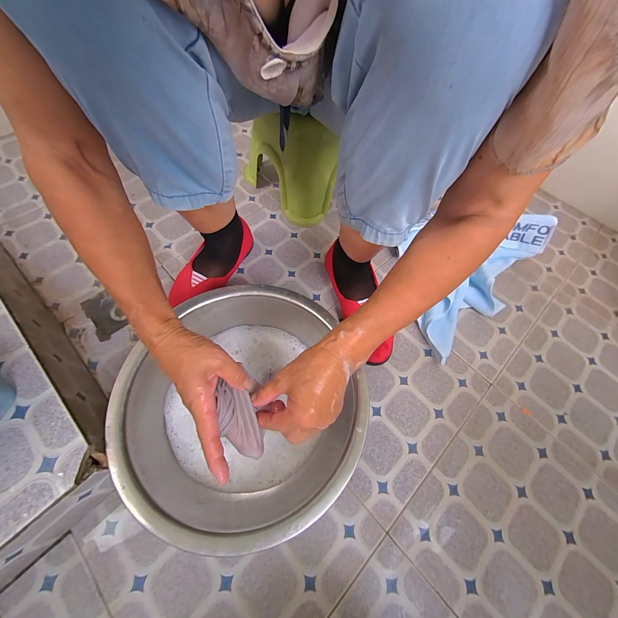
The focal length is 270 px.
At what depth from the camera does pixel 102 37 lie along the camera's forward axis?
148 mm

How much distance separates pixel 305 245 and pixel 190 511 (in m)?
0.493

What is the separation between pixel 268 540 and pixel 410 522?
211 mm

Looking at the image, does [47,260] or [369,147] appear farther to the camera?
[47,260]

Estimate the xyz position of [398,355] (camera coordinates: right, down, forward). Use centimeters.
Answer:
(16.5, 8.5, 49.5)

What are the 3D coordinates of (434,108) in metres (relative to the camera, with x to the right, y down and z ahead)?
(0.073, -0.117, 0.156)

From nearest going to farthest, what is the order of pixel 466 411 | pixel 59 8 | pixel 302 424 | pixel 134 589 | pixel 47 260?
pixel 59 8 < pixel 302 424 < pixel 134 589 < pixel 466 411 < pixel 47 260

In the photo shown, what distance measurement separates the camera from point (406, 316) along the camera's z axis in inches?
11.46

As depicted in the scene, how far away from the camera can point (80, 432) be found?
306mm

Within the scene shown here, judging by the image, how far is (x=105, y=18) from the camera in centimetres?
14.2

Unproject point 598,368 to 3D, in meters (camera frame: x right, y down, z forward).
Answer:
(0.541, 0.110, 0.501)

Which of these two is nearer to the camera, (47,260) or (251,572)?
(251,572)

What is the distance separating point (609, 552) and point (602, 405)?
0.704 ft

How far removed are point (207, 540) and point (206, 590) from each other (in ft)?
0.377

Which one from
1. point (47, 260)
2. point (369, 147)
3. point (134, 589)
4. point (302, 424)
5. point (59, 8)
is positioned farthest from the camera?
point (47, 260)

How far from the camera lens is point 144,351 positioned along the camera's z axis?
1.240ft

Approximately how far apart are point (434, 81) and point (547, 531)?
562mm

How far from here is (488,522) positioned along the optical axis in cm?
37.9

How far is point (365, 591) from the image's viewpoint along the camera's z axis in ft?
1.115

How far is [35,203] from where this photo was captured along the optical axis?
0.590 meters

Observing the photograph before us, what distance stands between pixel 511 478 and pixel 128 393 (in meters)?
0.564

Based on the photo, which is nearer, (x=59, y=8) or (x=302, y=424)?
(x=59, y=8)

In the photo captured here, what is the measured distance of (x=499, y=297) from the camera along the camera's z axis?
0.559 metres
